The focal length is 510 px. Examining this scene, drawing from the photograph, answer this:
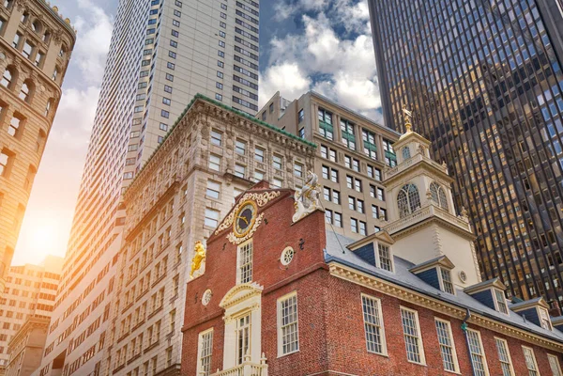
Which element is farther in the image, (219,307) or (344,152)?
(344,152)

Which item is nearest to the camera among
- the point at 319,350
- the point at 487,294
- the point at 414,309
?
the point at 319,350

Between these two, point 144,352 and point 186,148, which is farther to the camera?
point 186,148

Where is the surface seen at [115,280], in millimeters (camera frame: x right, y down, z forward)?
(-22362, 12480, 68375)

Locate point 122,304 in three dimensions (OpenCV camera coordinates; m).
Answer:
(-19.83, 14.45, 63.12)

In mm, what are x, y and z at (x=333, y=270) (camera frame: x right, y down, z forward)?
(2569, 4051, 24984)

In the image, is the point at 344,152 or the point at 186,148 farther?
the point at 344,152

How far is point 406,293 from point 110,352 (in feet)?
149

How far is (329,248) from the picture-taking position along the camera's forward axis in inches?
1107

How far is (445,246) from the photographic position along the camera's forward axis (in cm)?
4131

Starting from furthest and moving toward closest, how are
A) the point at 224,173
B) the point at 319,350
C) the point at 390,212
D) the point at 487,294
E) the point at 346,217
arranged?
the point at 346,217, the point at 224,173, the point at 390,212, the point at 487,294, the point at 319,350

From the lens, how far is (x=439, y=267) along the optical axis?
33.5 m

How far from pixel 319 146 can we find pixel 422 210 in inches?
1285

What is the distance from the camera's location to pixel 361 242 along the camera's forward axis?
30.6 metres

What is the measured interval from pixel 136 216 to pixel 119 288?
9976 mm

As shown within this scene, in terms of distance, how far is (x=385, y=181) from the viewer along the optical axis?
46938mm

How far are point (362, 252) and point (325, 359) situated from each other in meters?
9.26

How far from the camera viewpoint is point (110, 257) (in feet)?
251

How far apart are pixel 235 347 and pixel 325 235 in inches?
329

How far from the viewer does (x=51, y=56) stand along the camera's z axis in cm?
5319

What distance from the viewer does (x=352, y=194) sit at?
7350cm

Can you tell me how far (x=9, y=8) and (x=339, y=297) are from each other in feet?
150

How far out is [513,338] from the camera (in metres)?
34.0
